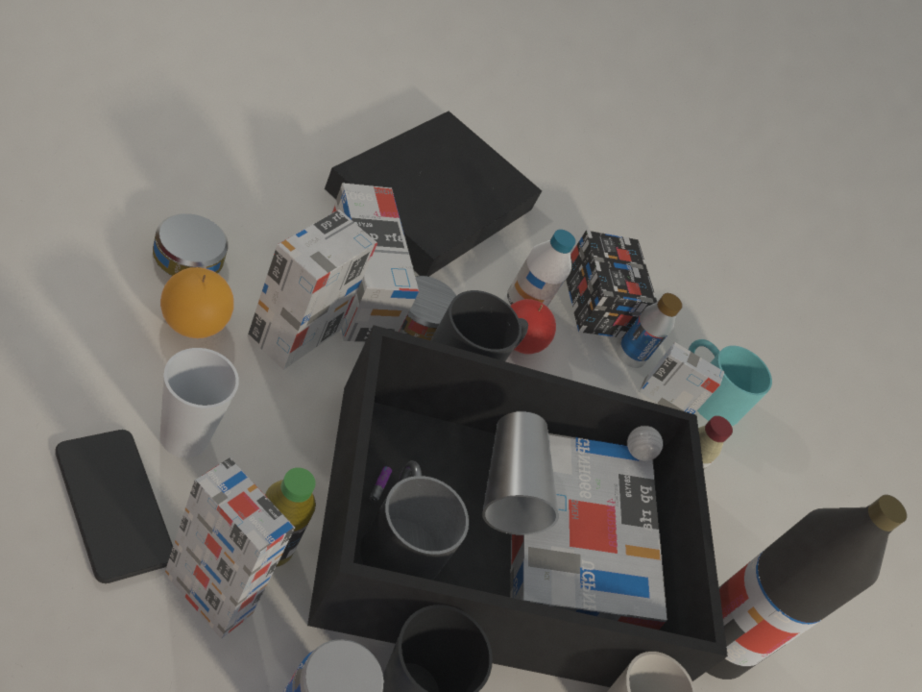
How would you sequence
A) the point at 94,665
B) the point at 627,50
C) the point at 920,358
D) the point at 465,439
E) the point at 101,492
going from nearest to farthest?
1. the point at 94,665
2. the point at 101,492
3. the point at 465,439
4. the point at 920,358
5. the point at 627,50

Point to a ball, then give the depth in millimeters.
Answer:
(644, 443), 1167 millimeters

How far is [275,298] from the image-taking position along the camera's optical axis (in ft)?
3.75

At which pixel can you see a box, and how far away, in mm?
(681, 380), 1343 mm

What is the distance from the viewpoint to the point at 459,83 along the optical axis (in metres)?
1.68

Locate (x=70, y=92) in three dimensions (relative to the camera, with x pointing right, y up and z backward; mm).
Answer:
(-511, 331, -1352)

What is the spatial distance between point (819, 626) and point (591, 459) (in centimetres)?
35.9

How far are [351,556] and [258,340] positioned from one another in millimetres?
349

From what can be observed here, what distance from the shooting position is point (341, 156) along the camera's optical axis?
4.805 feet

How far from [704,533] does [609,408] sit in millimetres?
181

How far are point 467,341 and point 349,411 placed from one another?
0.16 metres

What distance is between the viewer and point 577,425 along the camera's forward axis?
48.34 inches

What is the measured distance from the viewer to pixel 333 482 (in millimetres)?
1098

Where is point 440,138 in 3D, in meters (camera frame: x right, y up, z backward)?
(-0.030, 0.301, -1.500)

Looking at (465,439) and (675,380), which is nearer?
(465,439)

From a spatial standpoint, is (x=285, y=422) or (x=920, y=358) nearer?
(x=285, y=422)

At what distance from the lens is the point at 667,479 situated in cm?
122.2

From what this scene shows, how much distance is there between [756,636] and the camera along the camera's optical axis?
1077mm

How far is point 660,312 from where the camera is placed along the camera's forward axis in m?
1.34
